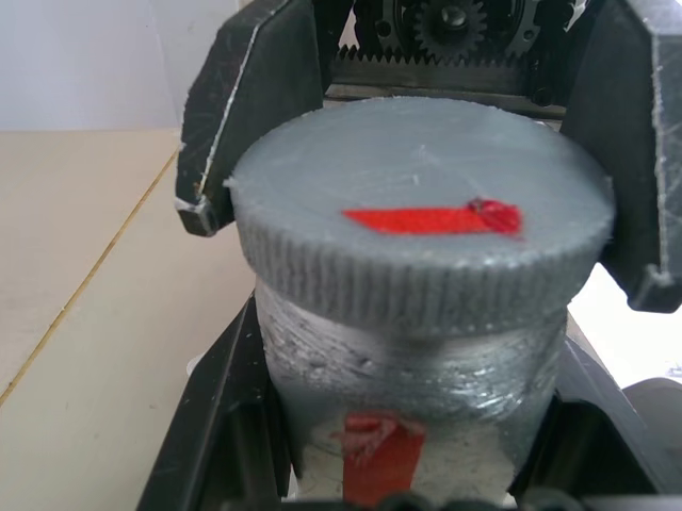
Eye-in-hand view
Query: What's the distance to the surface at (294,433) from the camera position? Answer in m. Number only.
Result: 0.064
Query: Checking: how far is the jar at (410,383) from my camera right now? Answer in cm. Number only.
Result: 5.2
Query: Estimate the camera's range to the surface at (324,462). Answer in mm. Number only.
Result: 63
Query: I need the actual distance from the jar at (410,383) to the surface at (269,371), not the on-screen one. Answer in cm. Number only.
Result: 2.3
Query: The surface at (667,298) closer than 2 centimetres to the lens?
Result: no
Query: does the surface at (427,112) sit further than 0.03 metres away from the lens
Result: yes
